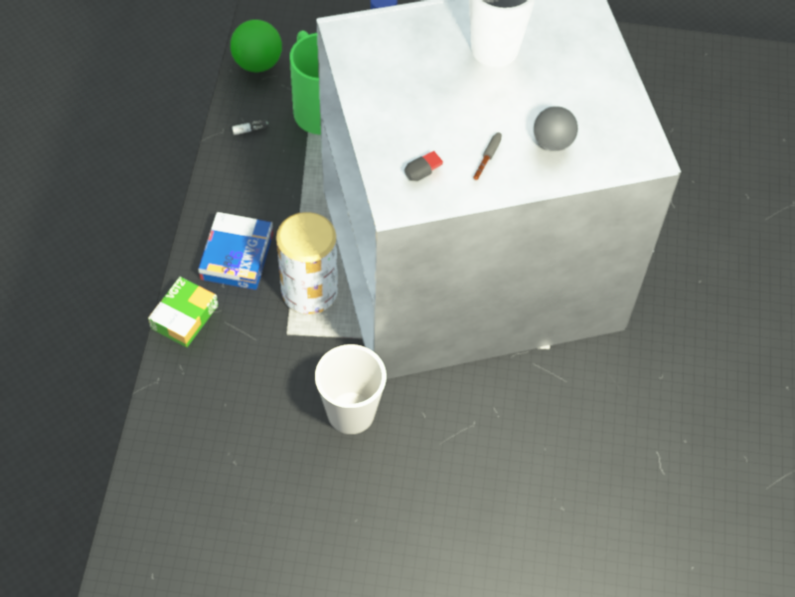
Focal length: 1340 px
What's the depth to the can near (308, 263)? The depth is 1.48 meters.
depth check: the cup near (351, 386) beyond the plug near (422, 166)? yes
Give me the depth of pixel (324, 147). Around 1.59 meters.
Tell me if pixel (183, 546) is nearer to the camera than 1 meter. no
